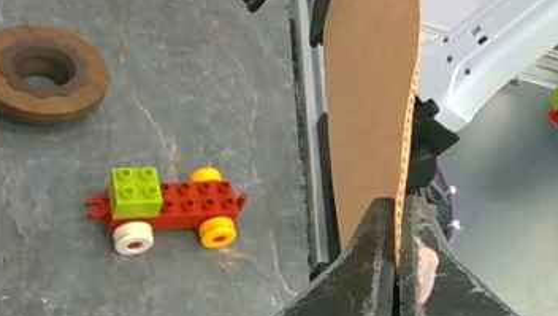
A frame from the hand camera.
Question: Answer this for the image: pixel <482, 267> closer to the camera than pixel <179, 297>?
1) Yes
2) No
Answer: 2) No

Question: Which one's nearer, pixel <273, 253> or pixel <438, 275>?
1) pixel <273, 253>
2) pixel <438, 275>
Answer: 2) pixel <438, 275>

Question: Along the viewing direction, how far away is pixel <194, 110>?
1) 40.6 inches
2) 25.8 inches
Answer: 2) 25.8 inches

